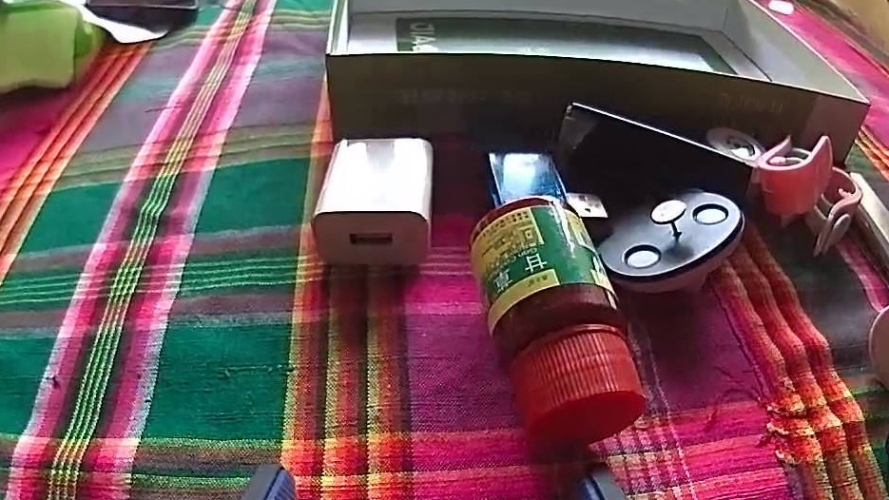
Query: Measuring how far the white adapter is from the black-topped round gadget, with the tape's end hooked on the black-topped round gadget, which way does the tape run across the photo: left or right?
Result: left
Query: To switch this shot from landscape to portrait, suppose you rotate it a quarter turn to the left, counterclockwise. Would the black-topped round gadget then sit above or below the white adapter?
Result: above
